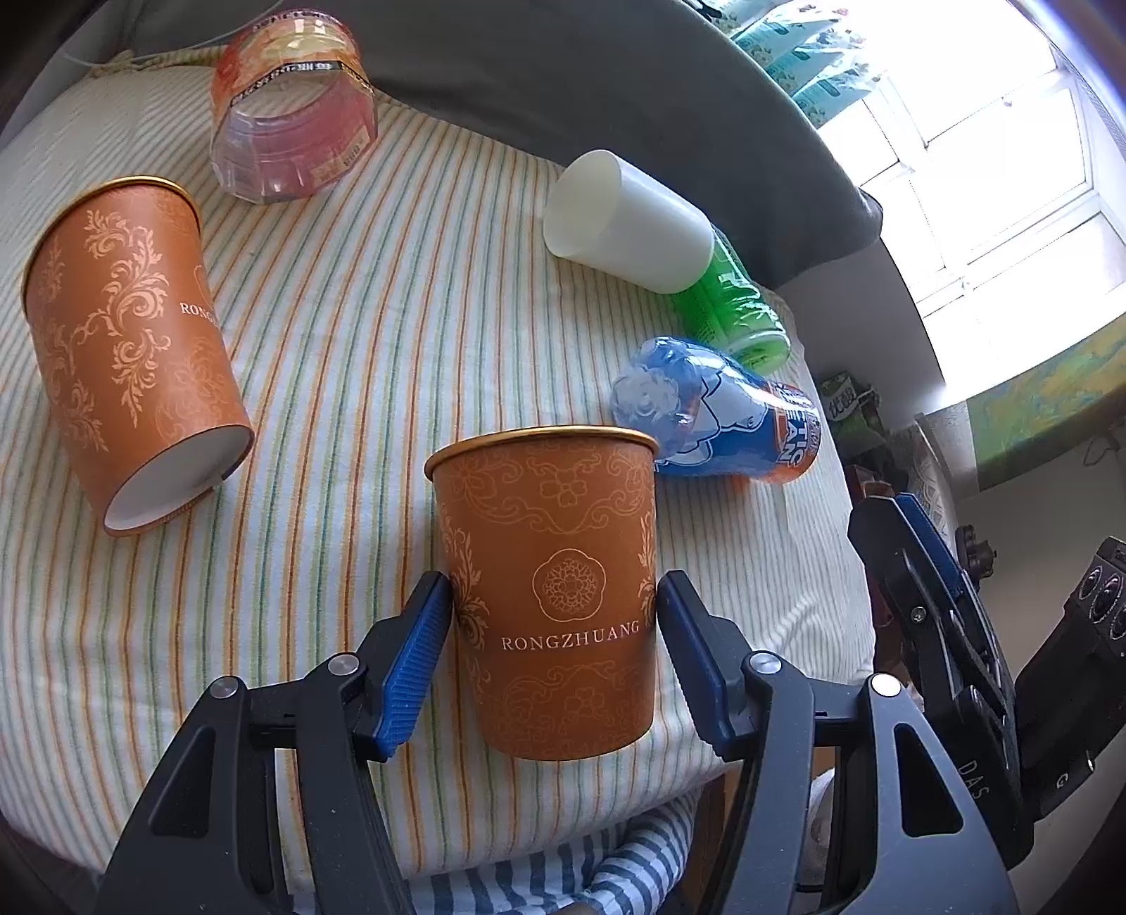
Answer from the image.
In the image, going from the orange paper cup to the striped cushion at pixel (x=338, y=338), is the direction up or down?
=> up
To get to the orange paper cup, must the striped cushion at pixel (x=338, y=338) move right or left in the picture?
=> right
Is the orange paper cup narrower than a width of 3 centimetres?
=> Nope.
